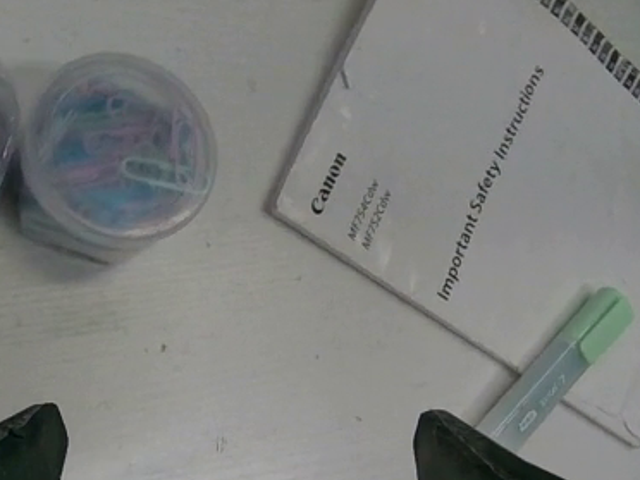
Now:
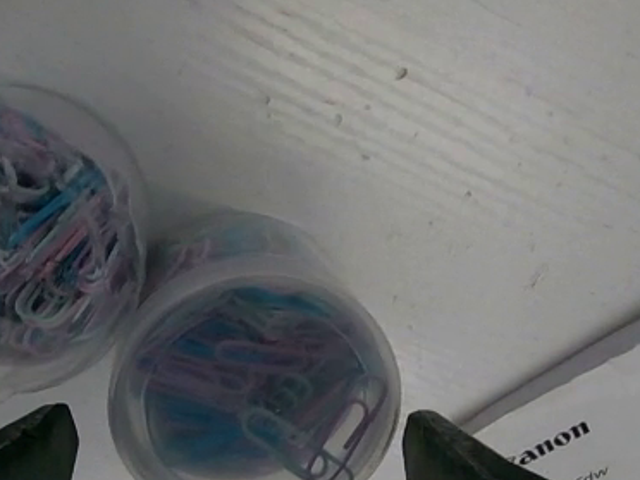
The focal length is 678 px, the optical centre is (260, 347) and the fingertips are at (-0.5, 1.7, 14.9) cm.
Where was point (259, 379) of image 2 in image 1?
[121, 157]
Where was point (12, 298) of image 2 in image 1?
out of view
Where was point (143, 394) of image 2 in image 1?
[55, 188]
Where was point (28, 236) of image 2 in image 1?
out of view
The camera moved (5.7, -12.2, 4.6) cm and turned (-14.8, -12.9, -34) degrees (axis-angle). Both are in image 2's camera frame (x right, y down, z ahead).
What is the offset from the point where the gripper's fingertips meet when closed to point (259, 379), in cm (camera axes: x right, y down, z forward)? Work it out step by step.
Same point in image 1: (121, 157)
Lens distortion: small
Corrected for the turn = (121, 157) rotated by (14.8, 12.9, 34) degrees = (460, -48)
Shift in y = -48 − 379 = -427 px
Pixels from centre = -48 − 347 = -395 px
Depth = (focal length × move down − pixels from centre × move ahead) / shift = (678 × (-12.2) − (-395) × 4.6) / (-427) = (-8271.6 − (-1817)) / (-427) = -6454.6 / (-427) = 15.1 cm
Right of the camera = (x − centre x) × depth / focal length = (259 − 260) × 15.1 / 678 = 0.0 cm
Down from the camera = (y − centre y) × depth / focal length = (379 − 347) × 15.1 / 678 = 0.7 cm
From the fingertips = (right, down, depth) − fingertips = (0.0, 0.7, 15.1) − (-0.5, 1.7, 14.9) = (0.5, -1.0, 0.2) cm
Between the fingers? maybe
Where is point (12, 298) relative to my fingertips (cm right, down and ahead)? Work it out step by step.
Same point in image 1: out of view, so can't triangulate
Estimated depth ≈ 13.8 cm
Right of the camera = (x − centre x) × depth / focal length = (12 − 260) × 13.8 / 678 = -5.0 cm
Down from the camera = (y − centre y) × depth / focal length = (298 − 347) × 13.8 / 678 = -1.0 cm
From the fingertips = (right, down, depth) − fingertips = (-5.0, -1.0, 13.8) − (-0.5, 1.7, 14.9) = (-4.5, -2.7, -1.1) cm
Between the fingers? no
